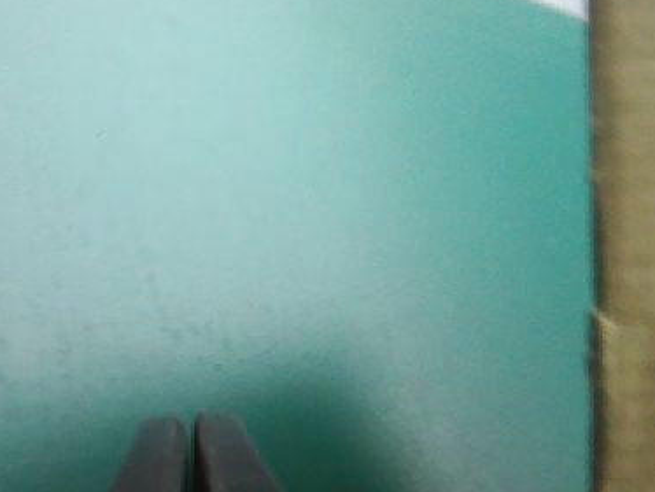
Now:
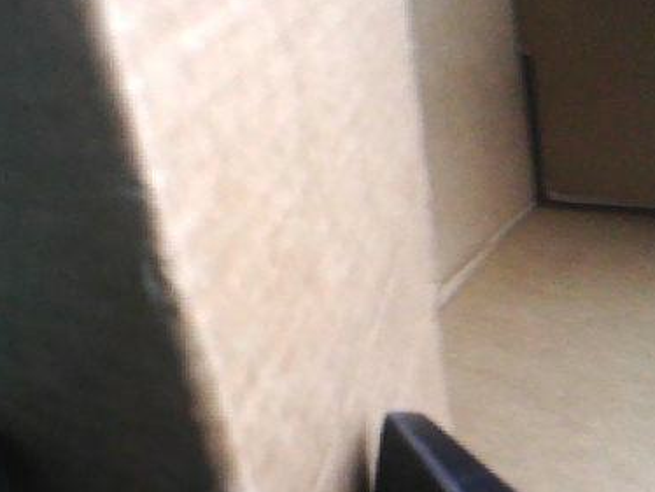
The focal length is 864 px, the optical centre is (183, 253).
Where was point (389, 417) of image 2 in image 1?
on the gripper
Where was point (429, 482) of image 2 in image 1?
on the gripper
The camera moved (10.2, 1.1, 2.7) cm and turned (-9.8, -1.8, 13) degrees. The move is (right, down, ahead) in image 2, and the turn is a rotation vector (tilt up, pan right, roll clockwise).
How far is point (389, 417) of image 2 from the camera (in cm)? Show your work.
In image 1: it moves with the camera, so can't triangulate
Depth by eye ≈ 11.5 cm
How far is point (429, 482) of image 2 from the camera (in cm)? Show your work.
In image 1: it moves with the camera, so can't triangulate
Depth by eye ≈ 9.7 cm
